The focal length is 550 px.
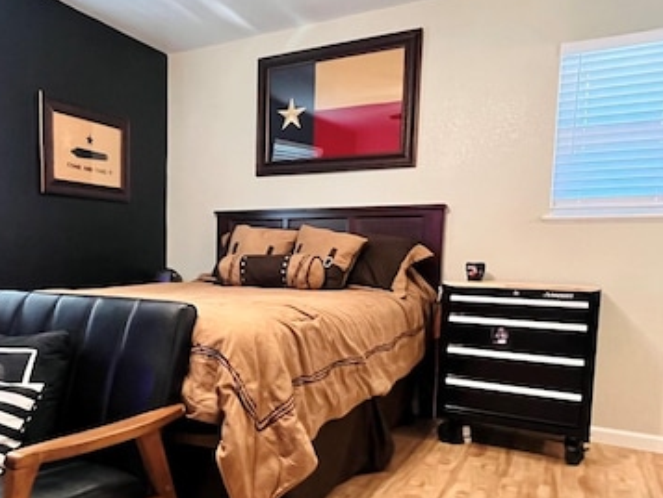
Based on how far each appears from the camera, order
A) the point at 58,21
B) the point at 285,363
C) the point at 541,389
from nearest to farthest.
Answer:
1. the point at 285,363
2. the point at 541,389
3. the point at 58,21

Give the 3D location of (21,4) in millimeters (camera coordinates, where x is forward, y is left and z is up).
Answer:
(3117, 1832, 1438)

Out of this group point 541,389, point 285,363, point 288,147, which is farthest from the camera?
point 288,147

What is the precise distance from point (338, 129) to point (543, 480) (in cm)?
243

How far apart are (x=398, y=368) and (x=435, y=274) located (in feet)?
3.20

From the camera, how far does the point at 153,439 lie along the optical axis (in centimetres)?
145

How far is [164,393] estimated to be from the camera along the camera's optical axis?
5.03 feet

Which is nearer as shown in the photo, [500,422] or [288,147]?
[500,422]

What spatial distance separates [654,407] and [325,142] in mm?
2445

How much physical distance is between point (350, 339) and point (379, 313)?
0.42 metres

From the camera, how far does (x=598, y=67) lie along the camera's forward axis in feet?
11.0

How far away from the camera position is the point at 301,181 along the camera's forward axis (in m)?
3.96

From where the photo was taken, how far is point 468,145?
3.55 metres

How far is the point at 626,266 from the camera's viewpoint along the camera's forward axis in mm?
3223

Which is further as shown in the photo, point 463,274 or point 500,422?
point 463,274

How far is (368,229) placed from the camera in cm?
374

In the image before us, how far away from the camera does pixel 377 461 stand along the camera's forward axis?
2531 millimetres

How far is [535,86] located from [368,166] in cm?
101

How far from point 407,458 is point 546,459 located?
688 mm

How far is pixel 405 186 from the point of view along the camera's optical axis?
3689mm

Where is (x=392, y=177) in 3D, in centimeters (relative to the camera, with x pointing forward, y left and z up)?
(373, -36, 44)

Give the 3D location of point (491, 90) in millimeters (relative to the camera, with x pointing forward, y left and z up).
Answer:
(3521, -881, 897)

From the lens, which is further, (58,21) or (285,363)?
(58,21)
